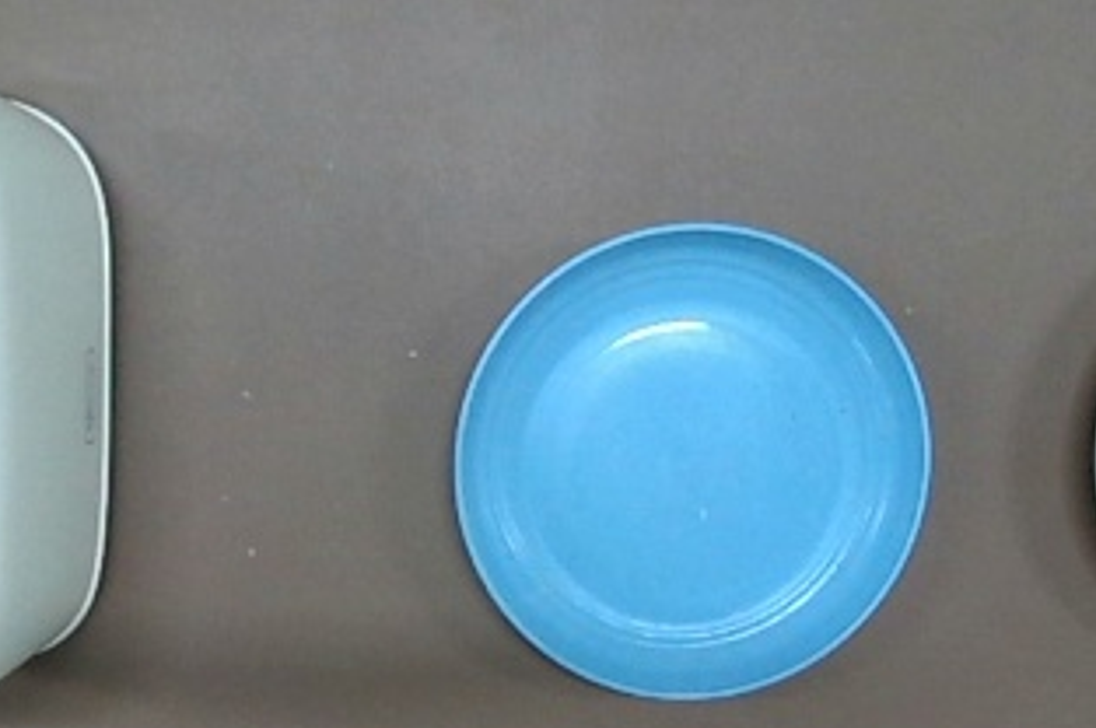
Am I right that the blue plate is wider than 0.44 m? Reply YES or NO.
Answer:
NO
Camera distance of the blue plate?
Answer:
It's 0.581 m away.
